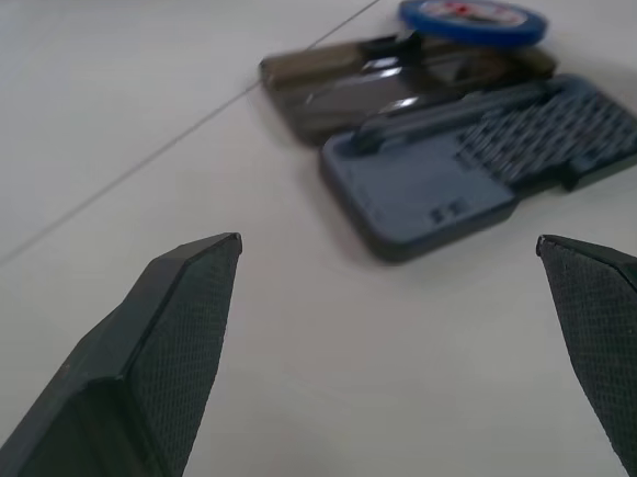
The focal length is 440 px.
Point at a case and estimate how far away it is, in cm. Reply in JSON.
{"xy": [422, 178], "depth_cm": 21.3}
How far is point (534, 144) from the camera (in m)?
0.237
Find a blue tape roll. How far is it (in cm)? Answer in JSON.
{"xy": [471, 21], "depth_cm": 30.1}
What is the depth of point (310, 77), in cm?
28.0
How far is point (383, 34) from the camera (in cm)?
33.3
